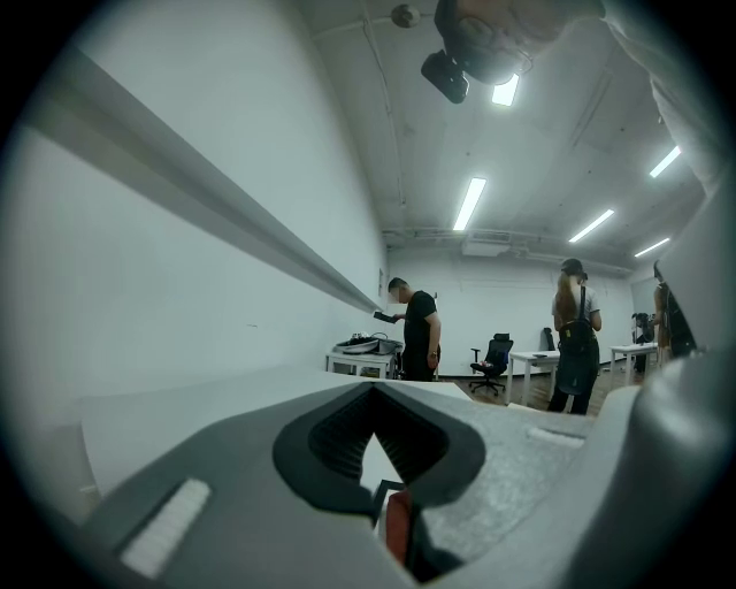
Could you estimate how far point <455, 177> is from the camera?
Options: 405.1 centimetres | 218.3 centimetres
218.3 centimetres
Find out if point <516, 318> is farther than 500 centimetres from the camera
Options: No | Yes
No
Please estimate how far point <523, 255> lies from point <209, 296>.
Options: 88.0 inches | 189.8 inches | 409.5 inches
189.8 inches
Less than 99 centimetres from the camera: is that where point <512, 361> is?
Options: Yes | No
No
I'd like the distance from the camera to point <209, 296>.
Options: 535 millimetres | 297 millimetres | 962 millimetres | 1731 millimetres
535 millimetres
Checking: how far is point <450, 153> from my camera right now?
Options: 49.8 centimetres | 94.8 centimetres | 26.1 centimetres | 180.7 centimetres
180.7 centimetres
